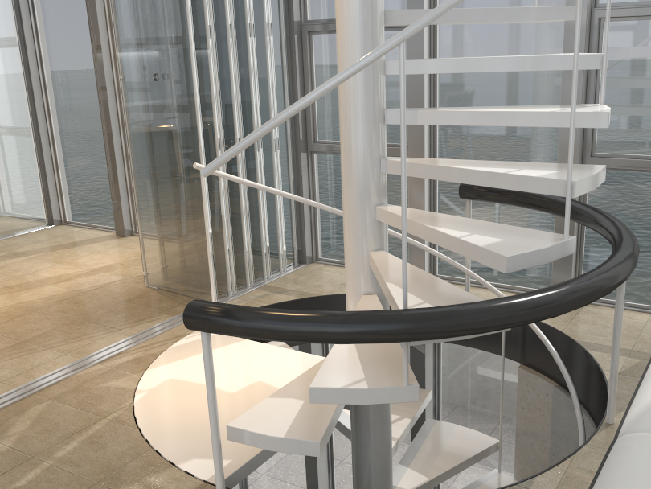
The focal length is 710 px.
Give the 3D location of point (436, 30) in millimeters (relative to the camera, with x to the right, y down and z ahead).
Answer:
(647, -1253, 4170)

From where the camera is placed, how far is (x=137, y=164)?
4.45 m

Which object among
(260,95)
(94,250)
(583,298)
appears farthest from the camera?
(94,250)

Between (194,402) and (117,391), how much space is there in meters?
0.40

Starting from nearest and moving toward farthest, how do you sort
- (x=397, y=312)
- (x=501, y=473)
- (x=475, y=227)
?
1. (x=397, y=312)
2. (x=475, y=227)
3. (x=501, y=473)

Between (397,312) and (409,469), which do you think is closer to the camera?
(397,312)

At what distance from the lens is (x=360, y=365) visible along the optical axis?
96.9 inches

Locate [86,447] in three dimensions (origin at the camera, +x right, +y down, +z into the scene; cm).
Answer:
(-93, 79, 280)

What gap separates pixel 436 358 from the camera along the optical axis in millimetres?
4772

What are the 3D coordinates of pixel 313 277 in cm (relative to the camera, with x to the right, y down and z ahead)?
(-8, 22, 474)

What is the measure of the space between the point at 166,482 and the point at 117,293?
2.26 metres

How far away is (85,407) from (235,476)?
897mm

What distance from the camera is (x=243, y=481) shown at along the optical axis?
617 centimetres

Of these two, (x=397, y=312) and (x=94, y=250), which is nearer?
(x=397, y=312)

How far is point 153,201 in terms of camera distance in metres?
4.44

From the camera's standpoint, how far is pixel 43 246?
229 inches

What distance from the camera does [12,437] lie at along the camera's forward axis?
290 centimetres

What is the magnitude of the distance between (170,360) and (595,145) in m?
2.51

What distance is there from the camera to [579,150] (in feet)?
12.4

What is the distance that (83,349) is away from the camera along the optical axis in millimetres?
3736

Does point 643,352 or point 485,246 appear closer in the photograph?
point 485,246

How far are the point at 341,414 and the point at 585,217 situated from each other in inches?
62.6

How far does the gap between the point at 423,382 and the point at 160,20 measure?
9.02 ft
